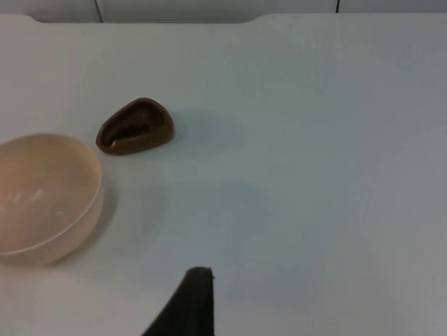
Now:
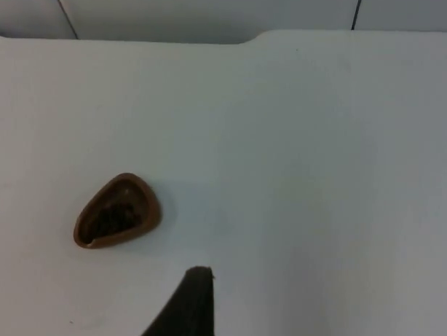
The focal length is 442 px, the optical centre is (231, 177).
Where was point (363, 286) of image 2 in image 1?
[356, 175]
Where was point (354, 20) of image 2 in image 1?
[338, 5]
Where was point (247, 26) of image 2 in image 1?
[248, 13]
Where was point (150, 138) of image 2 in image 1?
[165, 83]
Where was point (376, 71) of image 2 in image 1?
[358, 37]
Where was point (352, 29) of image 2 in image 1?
[337, 12]
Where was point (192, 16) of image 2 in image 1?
[202, 4]
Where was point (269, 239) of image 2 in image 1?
[270, 146]
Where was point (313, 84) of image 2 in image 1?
[305, 46]
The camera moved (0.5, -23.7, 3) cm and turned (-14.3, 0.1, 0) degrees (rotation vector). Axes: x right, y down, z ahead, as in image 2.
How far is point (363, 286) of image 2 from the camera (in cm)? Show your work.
Match in image 1: (356, 175)
Lens distortion: small
With the camera's turn undone = (356, 175) rotated by (14.3, -0.1, 0) degrees = (359, 62)
Shift in y = 62 − 286 = -224 px
Pixels from centre = 62 − 177 = -115 px
Depth = (focal length × move down − pixels from centre × move ahead) / shift = (442 × (-23.7) − (-115) × 3) / (-224) = (-10475.4 − (-345)) / (-224) = -10130.4 / (-224) = 45.2 cm
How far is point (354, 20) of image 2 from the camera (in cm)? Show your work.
Match in image 1: (338, 5)
Lens distortion: small
With the camera's turn undone = (338, 5) rotated by (14.3, -0.1, 0) degrees = (353, -139)
Shift in y = -139 − 20 = -159 px
Pixels from centre = -139 − 177 = -316 px
Depth = (focal length × move down − pixels from centre × move ahead) / shift = (442 × (-23.7) − (-316) × 3) / (-159) = (-10475.4 − (-948)) / (-159) = -9527.4 / (-159) = 59.9 cm
